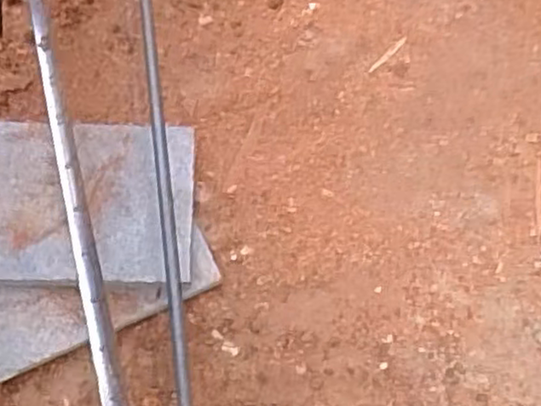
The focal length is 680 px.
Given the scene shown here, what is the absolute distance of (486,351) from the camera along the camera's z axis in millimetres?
439

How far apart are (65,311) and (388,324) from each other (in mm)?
207

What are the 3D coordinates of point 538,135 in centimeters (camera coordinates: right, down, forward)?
(18.6, -4.7, 48.7)

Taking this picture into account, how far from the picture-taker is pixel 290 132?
49.5 cm

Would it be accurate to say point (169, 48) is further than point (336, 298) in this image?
Yes

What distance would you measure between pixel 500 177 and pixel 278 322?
0.604 ft

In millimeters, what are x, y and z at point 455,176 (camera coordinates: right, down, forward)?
(127, -18, 478)

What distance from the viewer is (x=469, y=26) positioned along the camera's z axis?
510 millimetres

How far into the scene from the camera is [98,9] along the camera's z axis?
522 mm

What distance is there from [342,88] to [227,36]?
9.6 cm

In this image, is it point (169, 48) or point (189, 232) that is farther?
point (169, 48)

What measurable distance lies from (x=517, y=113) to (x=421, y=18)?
9.8 cm

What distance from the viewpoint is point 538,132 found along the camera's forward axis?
48.8cm

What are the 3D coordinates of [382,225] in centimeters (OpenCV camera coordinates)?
(7.5, 1.6, 46.6)

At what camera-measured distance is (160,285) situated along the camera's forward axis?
43.2cm

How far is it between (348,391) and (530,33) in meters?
0.290

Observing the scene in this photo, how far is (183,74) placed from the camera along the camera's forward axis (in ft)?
1.664

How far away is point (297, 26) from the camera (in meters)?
0.512

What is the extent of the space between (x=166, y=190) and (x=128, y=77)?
0.169 metres

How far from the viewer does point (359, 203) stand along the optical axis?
472mm

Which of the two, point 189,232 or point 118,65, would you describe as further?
point 118,65
